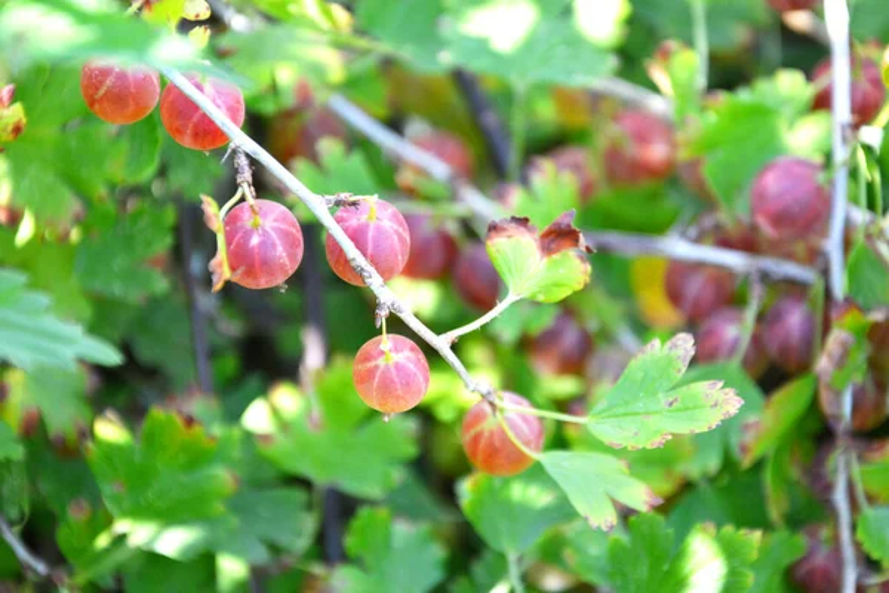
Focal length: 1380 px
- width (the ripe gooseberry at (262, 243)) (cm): 1.5
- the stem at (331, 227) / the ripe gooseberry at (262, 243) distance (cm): 1.3
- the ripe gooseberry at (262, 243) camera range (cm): 23.1
